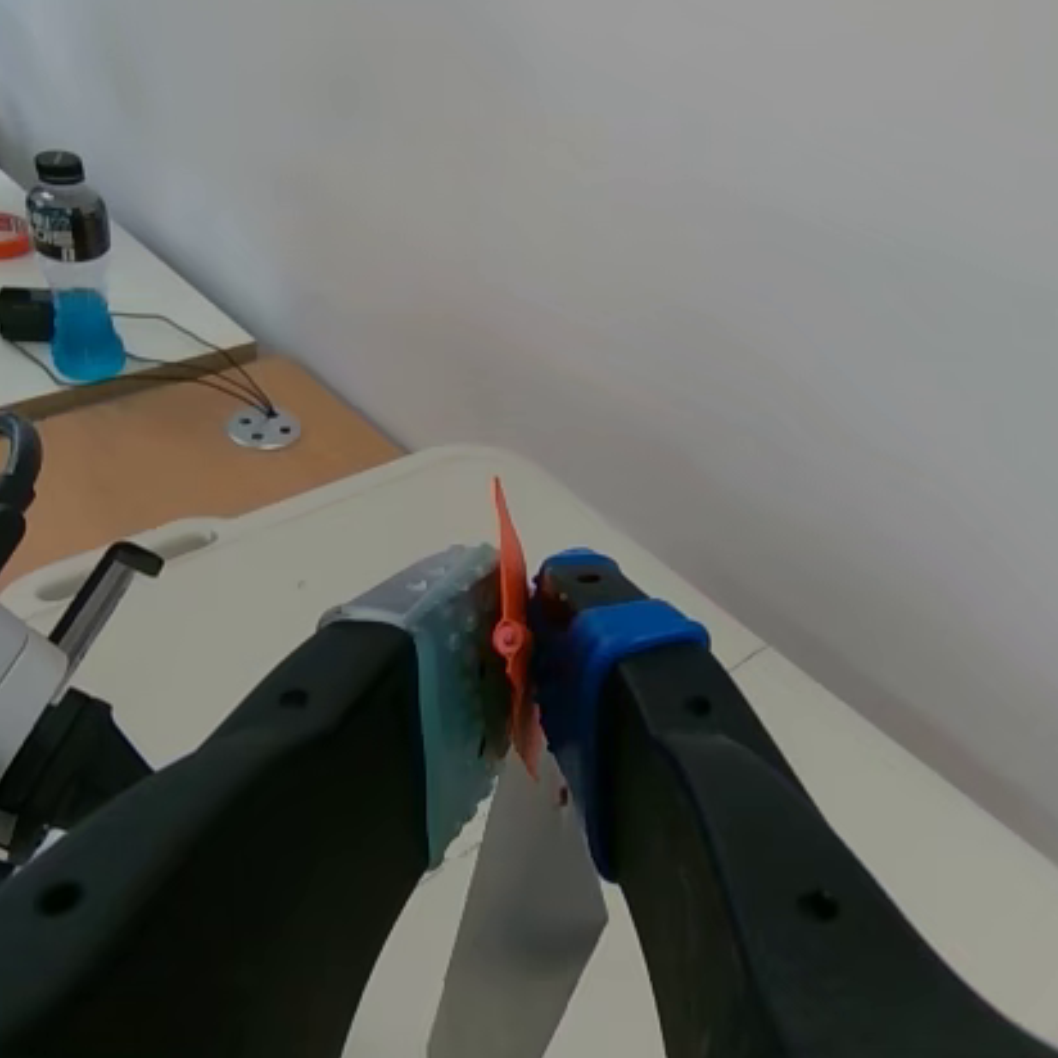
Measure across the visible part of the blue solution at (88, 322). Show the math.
Real size ≈ 9.3 cm
Edges: (88, 288), (88, 381)
Size in pixels = 381 − 288 = 93 px
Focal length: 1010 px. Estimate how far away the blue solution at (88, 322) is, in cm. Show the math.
Distance from the camera = focal length × real size / size in pixels = 1010 × 9.3 / 93 = 101.0 cm
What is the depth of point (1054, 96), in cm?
52.7
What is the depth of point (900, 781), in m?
0.561
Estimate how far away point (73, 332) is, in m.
1.014
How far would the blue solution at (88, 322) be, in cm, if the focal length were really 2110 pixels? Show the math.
Distance from the camera = focal length × real size / size in pixels = 2110 × 9.3 / 93 = 211.0 cm
